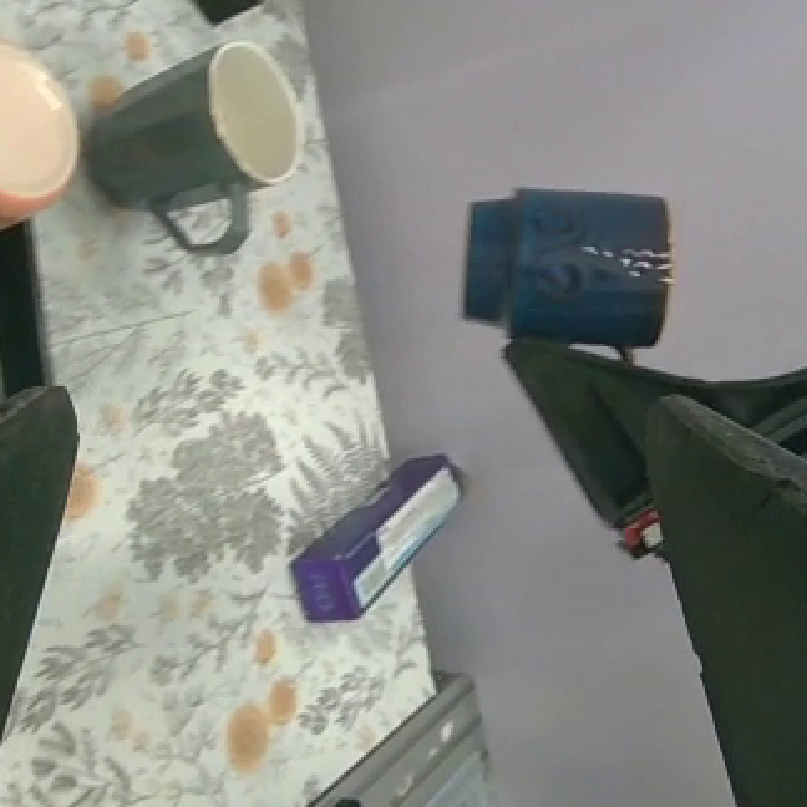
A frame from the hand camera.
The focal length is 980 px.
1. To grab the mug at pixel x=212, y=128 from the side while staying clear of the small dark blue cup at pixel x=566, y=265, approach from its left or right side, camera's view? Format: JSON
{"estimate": "left"}
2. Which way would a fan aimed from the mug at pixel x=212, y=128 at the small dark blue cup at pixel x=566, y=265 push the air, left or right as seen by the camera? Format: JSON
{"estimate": "right"}
